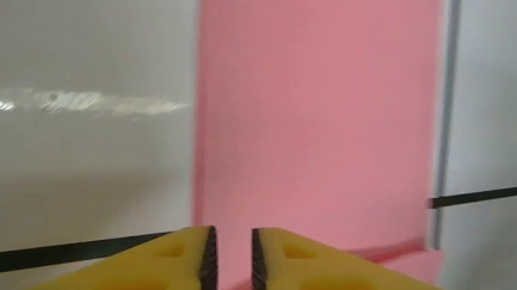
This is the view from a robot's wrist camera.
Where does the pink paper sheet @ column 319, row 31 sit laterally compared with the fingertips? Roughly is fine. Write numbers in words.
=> One inch to the right
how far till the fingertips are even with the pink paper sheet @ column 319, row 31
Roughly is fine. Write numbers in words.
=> Two inches
